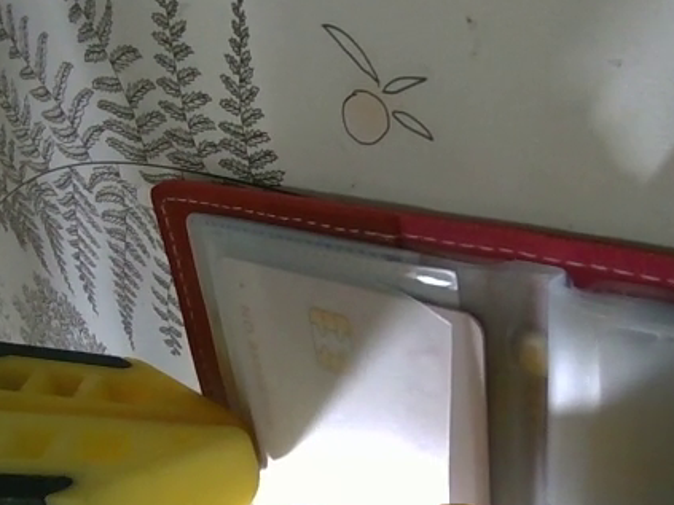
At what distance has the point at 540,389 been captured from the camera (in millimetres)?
79

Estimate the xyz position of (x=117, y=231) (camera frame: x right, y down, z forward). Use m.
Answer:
(-0.054, -0.005, 0.156)

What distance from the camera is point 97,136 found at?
0.145 meters

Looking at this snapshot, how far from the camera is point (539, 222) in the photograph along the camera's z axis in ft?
0.253

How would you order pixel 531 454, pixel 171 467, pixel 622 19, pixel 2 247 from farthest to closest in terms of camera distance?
pixel 2 247
pixel 171 467
pixel 531 454
pixel 622 19

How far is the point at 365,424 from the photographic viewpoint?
10.5cm

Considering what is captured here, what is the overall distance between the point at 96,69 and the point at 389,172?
7.7 centimetres

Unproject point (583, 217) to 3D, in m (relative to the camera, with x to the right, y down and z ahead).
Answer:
(0.029, -0.004, 0.073)

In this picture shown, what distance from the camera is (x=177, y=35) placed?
11.3 centimetres

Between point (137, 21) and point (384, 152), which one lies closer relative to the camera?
point (384, 152)

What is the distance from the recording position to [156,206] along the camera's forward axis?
128 mm

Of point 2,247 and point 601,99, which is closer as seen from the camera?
point 601,99

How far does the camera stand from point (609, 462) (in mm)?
76

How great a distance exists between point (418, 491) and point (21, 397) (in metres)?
0.079

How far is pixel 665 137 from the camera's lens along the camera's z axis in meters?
0.064

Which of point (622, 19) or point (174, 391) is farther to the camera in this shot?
point (174, 391)

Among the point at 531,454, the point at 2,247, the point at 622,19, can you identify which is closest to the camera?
the point at 622,19

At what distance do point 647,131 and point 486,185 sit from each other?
21mm

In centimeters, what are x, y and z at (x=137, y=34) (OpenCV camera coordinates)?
(-3.7, -4.0, 12.1)

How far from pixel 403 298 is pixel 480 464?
28 millimetres

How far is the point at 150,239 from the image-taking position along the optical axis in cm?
14.6

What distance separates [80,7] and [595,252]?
11.2cm

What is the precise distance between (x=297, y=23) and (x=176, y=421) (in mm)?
78
